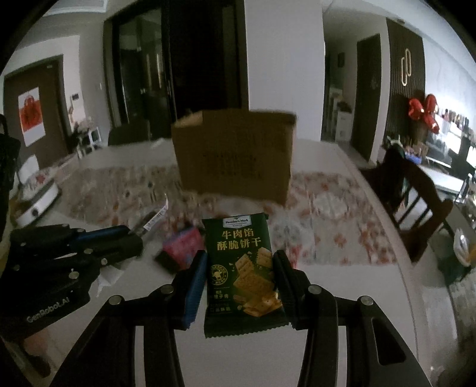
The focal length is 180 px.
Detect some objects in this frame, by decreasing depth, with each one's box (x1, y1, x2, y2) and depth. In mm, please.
brown wooden chair: [108, 119, 151, 146], 830 mm
brown cardboard box: [172, 109, 296, 205], 309 mm
floral table runner: [55, 166, 396, 266], 307 mm
pink packet: [163, 227, 205, 270], 238 mm

